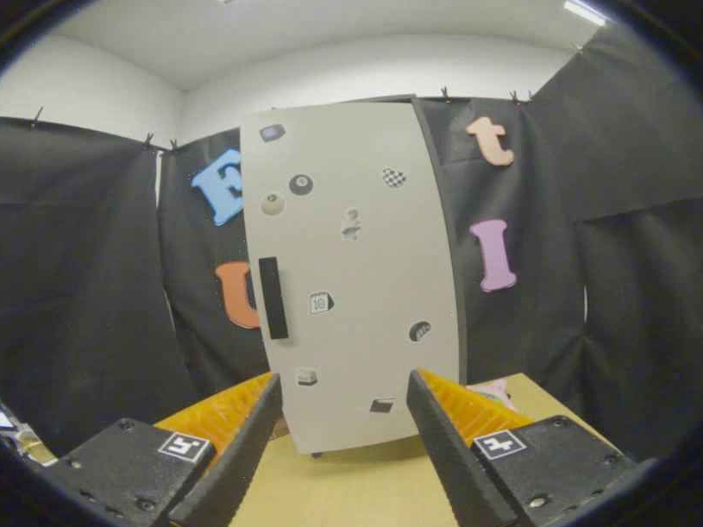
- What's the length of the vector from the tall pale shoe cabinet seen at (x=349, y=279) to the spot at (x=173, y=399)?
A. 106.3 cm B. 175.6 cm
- A
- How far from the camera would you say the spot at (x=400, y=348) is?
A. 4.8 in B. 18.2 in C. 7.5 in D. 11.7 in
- B
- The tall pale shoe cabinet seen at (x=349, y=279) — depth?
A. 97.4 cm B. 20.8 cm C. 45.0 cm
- C
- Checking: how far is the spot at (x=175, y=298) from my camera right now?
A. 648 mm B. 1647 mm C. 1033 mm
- C
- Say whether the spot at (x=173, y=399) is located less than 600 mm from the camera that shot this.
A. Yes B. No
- B
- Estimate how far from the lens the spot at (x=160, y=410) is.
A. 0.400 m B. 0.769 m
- B
